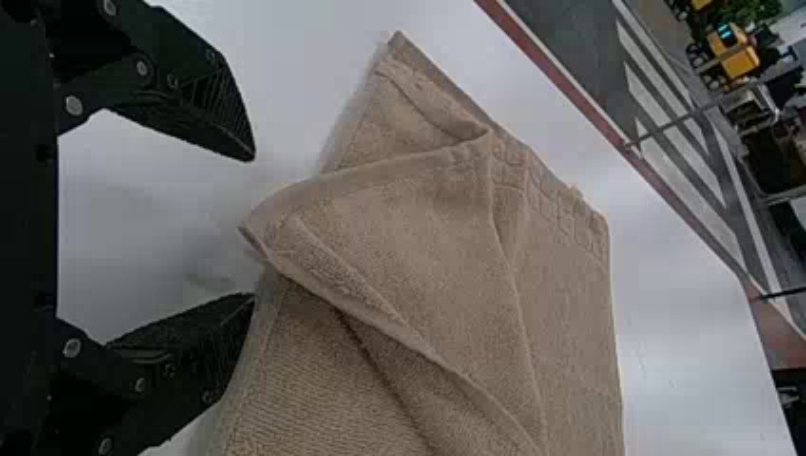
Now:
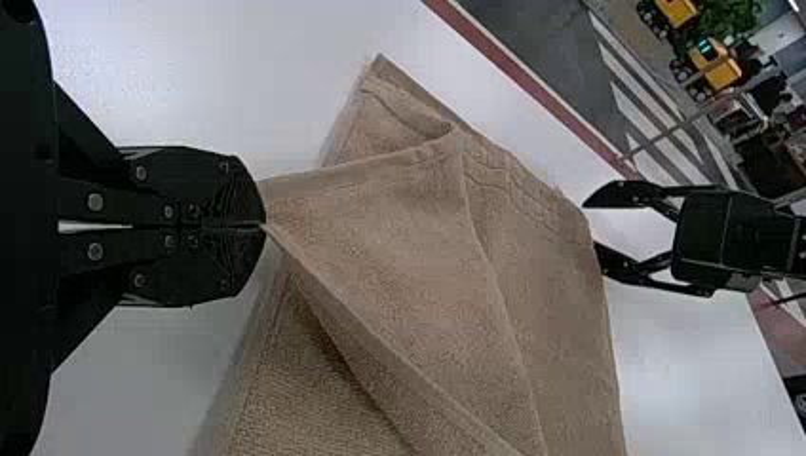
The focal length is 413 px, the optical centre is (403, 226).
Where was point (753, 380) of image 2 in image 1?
[750, 391]
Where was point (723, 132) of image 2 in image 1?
[732, 122]
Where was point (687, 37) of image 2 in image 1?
[707, 20]
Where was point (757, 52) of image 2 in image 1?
[777, 41]
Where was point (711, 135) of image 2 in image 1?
[721, 126]
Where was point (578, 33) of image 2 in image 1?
[596, 9]
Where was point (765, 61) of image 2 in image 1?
[783, 51]
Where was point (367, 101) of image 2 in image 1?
[382, 86]
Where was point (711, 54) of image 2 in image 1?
[731, 40]
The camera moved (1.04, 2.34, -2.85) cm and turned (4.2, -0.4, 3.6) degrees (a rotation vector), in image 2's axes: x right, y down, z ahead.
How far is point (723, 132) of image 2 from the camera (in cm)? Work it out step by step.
In image 1: (732, 122)
Lens distortion: small
Corrected for the turn = (732, 122) rotated by (-4.2, 0.4, -3.6) degrees = (725, 133)
Parallax in x = 725 − 723 = 2 px, too small to triangulate
Estimated depth ≈ 676.6 cm
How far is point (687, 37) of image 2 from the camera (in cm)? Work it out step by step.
In image 1: (707, 20)
Lens distortion: small
Corrected for the turn = (707, 20) rotated by (-4.2, 0.4, -3.6) degrees = (689, 38)
Parallax in x = 689 − 687 = 2 px, too small to triangulate
Estimated depth ≈ 768.1 cm
